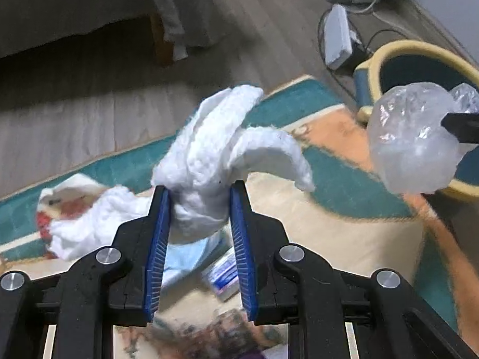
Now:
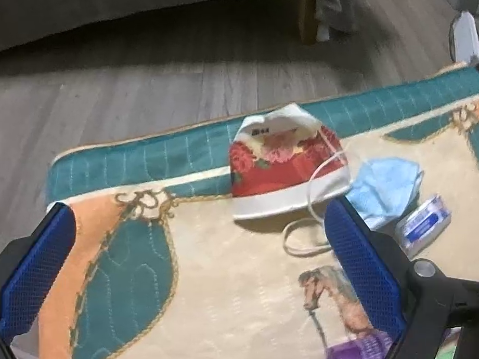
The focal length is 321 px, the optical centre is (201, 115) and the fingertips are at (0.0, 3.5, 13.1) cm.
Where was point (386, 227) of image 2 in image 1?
[186, 279]
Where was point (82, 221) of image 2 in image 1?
out of view
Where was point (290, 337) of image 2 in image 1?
out of view
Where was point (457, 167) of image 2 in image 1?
[282, 200]
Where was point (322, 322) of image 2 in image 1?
out of view
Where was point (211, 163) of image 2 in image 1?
[30, 227]
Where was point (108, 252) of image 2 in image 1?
out of view
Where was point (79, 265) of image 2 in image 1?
out of view
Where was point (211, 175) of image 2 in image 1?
[31, 239]
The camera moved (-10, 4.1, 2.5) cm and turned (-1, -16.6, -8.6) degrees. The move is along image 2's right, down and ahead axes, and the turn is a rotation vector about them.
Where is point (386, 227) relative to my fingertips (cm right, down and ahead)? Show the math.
Same point in image 1: (186, 279)
Lens distortion: too large to triangulate
Depth by eye ~ 20.6 cm
Right of the camera ~ 14.1 cm
Down from the camera ~ 8.6 cm
From the fingertips = (right, down, depth) - fingertips = (14.1, 8.6, 20.6) - (0.0, 3.5, 13.1) = (14.1, 5.1, 7.5) cm
Between the fingers? no
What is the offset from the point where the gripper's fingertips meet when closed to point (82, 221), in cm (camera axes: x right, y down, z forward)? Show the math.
Same point in image 1: out of view, so can't triangulate
Depth by eye ~ 24.6 cm
Right of the camera ~ -10.0 cm
Down from the camera ~ 8.9 cm
From the fingertips = (right, down, depth) - fingertips = (-10.0, 8.9, 24.6) - (0.0, 3.5, 13.1) = (-10.0, 5.4, 11.5) cm
Between the fingers? no
